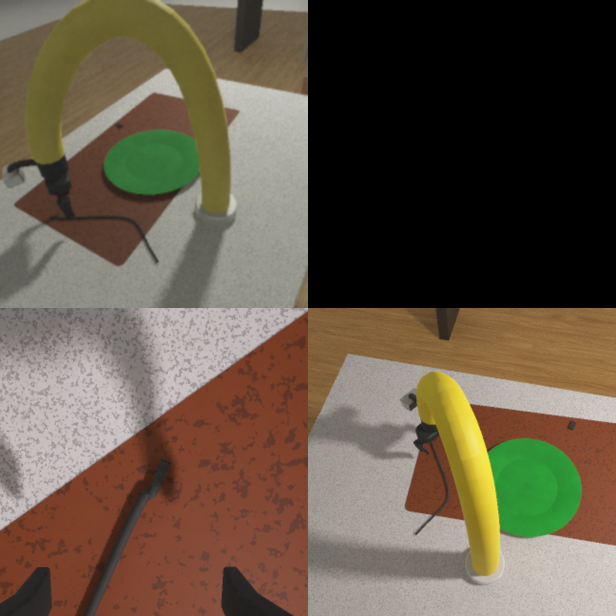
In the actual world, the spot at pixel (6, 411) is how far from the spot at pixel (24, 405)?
about 9 millimetres

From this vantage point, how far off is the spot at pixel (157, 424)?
about 142 millimetres

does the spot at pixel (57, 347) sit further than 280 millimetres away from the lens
no

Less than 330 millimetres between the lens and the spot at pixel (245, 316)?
yes

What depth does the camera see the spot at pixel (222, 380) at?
about 140 millimetres

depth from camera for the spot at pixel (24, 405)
about 138 millimetres

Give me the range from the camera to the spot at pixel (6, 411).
about 138 millimetres

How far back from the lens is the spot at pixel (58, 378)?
about 137 millimetres

